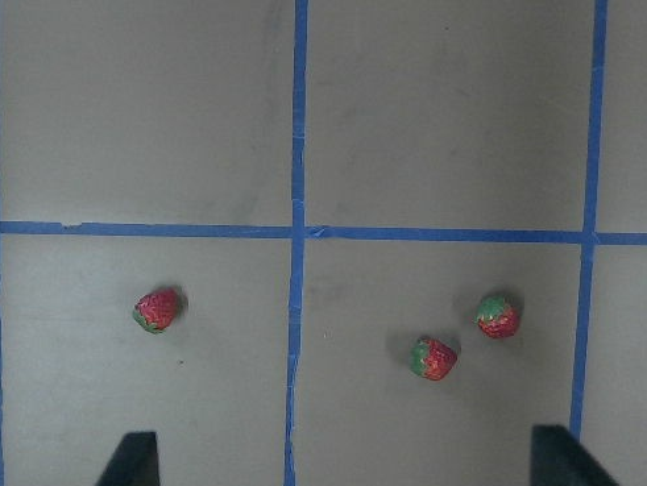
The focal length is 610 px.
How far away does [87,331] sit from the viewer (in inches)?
19.29

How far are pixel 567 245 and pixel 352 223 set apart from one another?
0.17 m

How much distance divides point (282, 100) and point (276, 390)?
0.23m

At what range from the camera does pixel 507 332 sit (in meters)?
0.48

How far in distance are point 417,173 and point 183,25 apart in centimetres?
21.6

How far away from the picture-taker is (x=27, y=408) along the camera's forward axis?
49.4cm

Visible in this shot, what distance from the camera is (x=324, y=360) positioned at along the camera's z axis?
50.5 cm

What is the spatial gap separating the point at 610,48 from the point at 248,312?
35.6cm

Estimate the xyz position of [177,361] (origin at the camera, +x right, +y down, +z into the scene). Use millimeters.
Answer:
(-119, 97, 498)

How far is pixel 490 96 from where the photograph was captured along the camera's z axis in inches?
19.15

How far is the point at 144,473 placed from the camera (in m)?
0.13

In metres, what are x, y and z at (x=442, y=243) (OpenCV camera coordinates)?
(0.095, 0.000, 0.499)

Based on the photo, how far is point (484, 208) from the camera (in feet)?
1.63

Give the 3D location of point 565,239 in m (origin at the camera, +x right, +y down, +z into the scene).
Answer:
(0.195, -0.003, 0.504)

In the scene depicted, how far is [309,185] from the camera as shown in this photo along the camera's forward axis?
486 mm

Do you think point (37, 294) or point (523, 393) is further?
point (523, 393)

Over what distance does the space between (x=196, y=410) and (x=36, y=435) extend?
0.13 metres

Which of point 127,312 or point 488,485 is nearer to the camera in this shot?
point 127,312

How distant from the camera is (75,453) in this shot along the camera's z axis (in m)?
0.50

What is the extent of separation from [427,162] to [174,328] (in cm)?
24.4

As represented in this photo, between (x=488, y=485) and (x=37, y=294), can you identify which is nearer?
(x=37, y=294)
